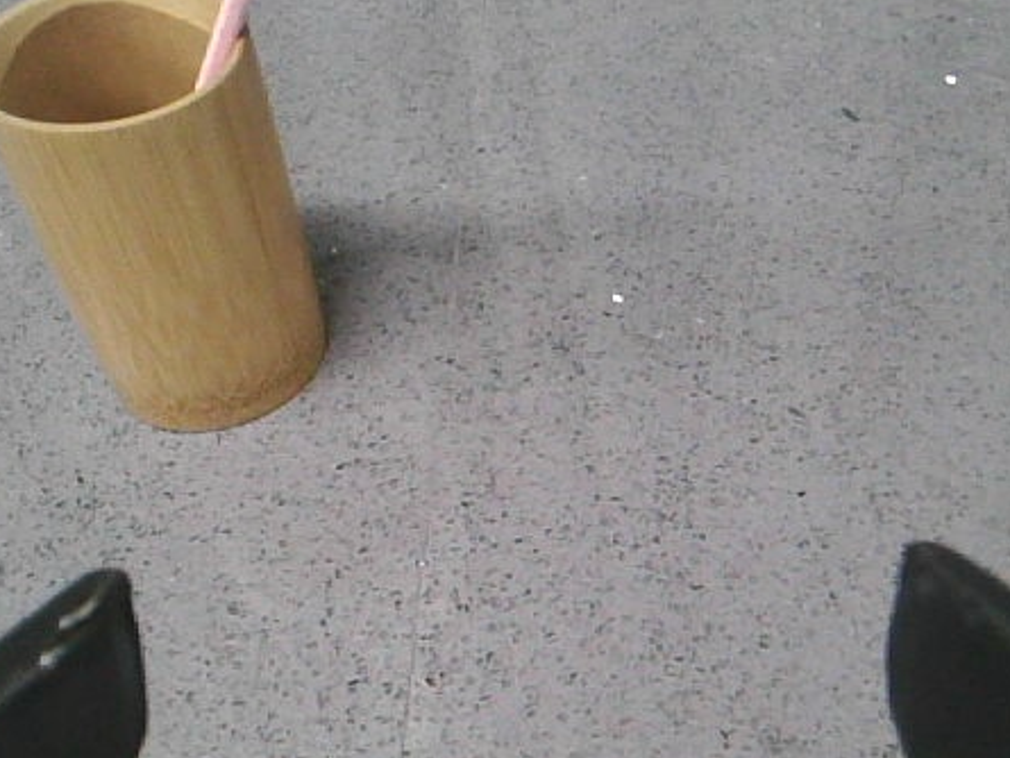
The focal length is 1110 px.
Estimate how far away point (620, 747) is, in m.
0.303
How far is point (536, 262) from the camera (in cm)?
43.6
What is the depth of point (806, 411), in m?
0.379
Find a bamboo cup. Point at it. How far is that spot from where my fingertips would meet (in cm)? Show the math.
Where the fingertips would meet: pixel (536, 641), depth ≈ 11.7 cm
Bamboo cup: pixel (148, 180), depth ≈ 30.2 cm
Ahead = object depth - fingertip depth = 30.2 - 11.7 = 18.5 cm
Right of the fingertips ≈ -10.0 cm
Down from the fingertips ≈ -7.3 cm
Straight-line distance = √(ahead² + right² + down²) = √(18.5² + (-10.0)² + (-7.3)²) = 22.3 cm
